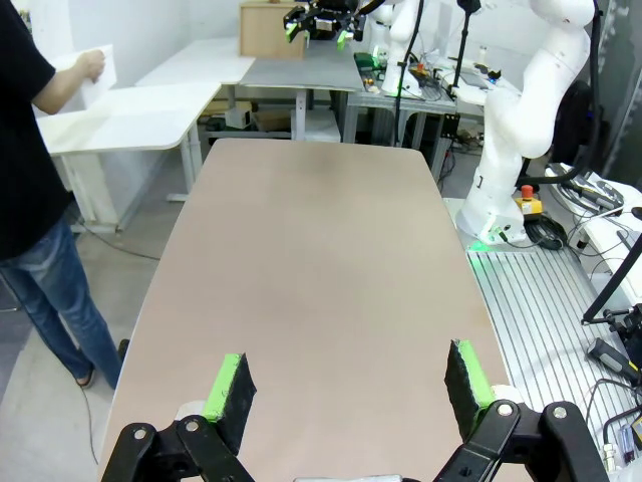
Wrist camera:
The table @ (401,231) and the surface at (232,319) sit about 391 mm from each other.
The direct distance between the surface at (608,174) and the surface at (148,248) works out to 3707 mm.
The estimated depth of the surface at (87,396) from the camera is 1270 mm.
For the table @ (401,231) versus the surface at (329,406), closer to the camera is the surface at (329,406).
